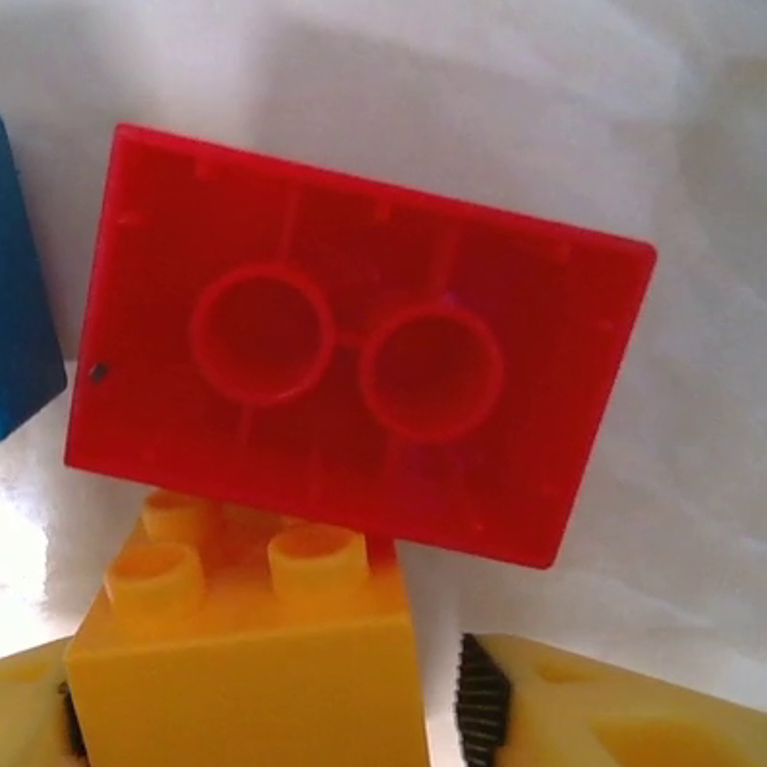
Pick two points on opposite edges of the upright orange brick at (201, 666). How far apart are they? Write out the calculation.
Physical size ≈ 3.1 cm
Edge pixels: (68, 666), (418, 666)
Size in the image = 418 − 68 = 350 px
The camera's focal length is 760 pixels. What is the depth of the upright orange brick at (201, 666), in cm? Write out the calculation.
Depth = focal length × physical size ÷ size in the image = 760 × 3.1 ÷ 350 = 6.7 cm
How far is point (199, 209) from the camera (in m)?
0.07
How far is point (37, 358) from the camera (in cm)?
8.2
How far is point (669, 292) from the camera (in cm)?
8.9
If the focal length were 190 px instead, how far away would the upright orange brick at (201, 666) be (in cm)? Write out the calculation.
Depth = focal length × physical size ÷ size in the image = 190 × 3.1 ÷ 350 = 1.7 cm
